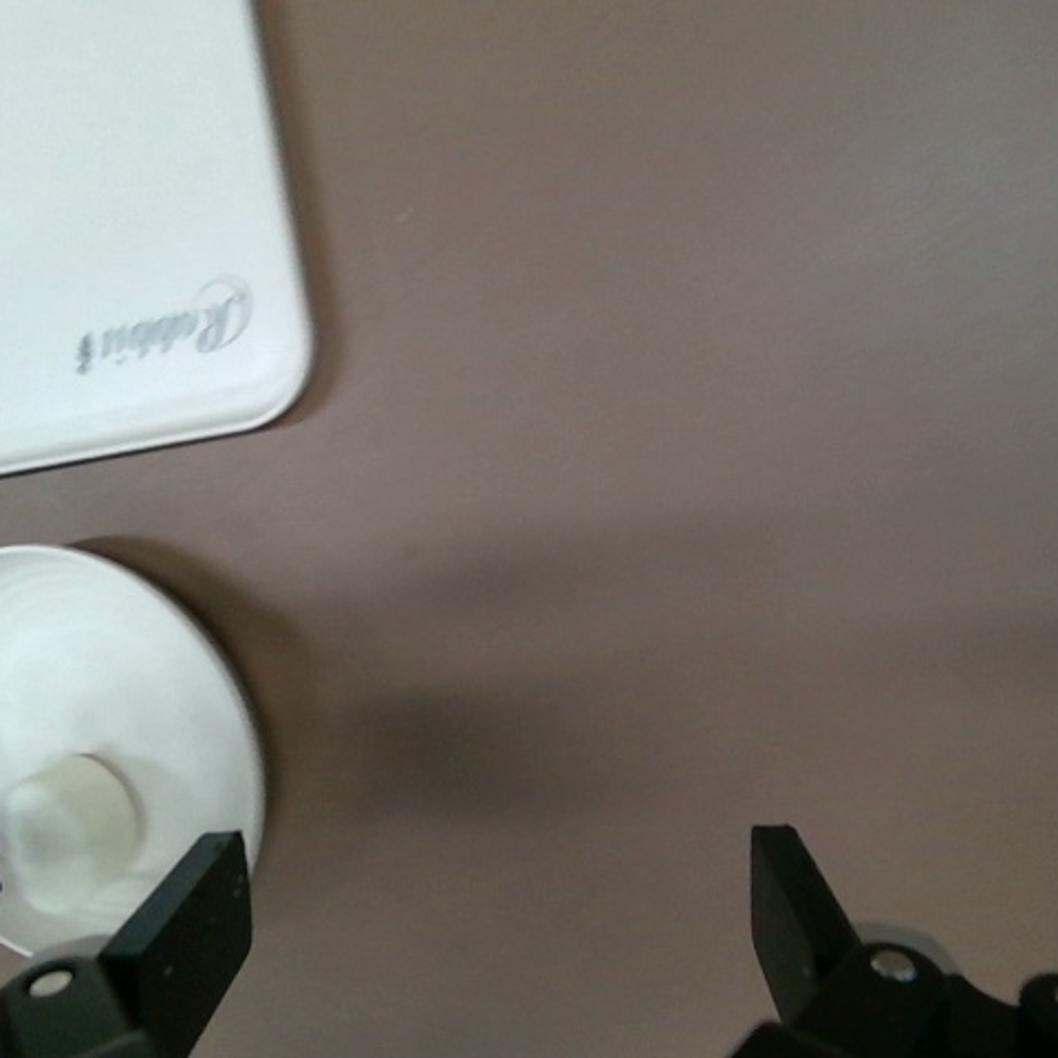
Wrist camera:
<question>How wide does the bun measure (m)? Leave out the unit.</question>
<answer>0.063</answer>
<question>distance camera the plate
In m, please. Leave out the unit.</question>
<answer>0.381</answer>
